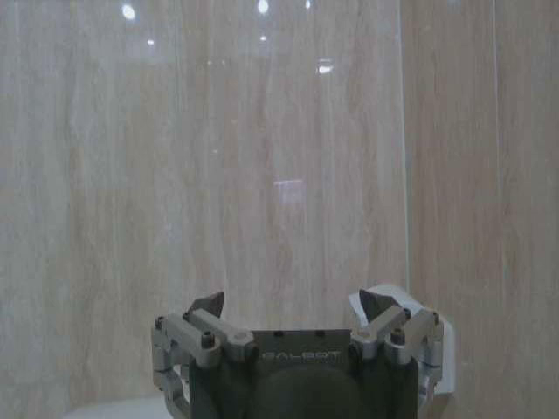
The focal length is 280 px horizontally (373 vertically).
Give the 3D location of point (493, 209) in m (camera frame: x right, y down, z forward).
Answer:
(0.274, -0.004, 0.363)

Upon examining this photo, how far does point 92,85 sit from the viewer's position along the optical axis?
0.57 m

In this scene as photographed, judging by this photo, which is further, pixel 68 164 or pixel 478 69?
pixel 68 164

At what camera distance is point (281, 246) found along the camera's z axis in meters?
0.58

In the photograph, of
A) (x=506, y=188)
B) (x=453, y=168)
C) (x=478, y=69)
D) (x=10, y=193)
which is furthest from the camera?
(x=10, y=193)

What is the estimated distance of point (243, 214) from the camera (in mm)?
574

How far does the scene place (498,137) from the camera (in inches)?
13.81

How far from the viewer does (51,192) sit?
1.847ft

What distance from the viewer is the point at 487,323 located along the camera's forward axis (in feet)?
1.24

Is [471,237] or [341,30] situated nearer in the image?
[471,237]

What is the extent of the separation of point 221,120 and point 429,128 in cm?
39.3

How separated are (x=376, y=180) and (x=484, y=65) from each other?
9.54 inches

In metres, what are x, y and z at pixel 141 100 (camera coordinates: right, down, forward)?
(-0.285, -0.173, 0.567)

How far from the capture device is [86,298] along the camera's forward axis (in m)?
0.56

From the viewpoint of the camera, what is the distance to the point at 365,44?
0.58m

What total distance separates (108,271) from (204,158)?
0.26 metres

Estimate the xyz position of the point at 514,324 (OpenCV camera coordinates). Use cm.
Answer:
(27.9, 9.9, 33.6)

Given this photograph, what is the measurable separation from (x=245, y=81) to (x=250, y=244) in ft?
0.82

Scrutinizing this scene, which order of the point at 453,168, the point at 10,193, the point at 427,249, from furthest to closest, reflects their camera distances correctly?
the point at 10,193
the point at 427,249
the point at 453,168

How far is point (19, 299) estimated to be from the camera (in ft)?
1.84

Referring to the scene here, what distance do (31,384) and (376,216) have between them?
0.74 meters

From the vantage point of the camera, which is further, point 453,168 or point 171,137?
point 171,137

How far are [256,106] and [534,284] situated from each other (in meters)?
0.48
